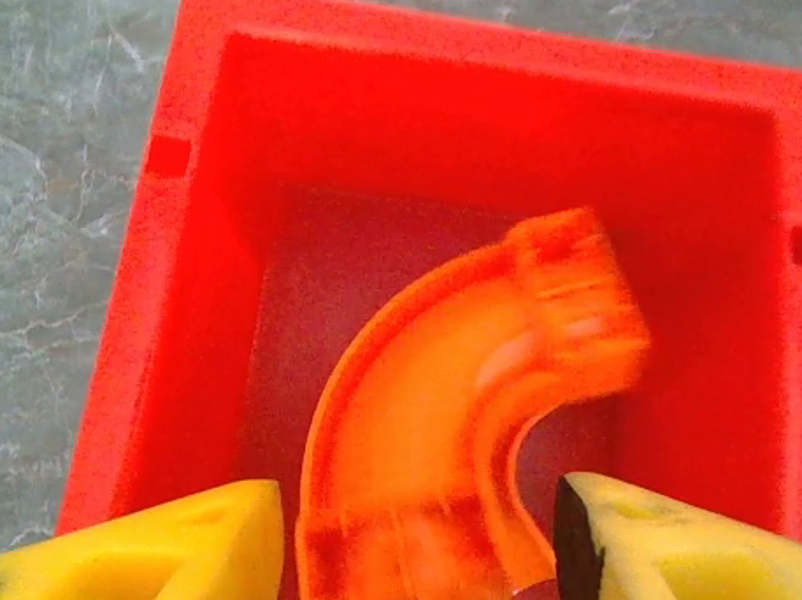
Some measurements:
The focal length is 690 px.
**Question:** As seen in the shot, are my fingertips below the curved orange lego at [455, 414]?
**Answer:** Yes.

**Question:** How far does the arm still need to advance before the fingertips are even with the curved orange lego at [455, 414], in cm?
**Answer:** The along-axis distance from the fingertips to the curved orange lego at [455, 414] works out to 3.8 cm.

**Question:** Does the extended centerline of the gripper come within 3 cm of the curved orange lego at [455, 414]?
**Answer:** yes

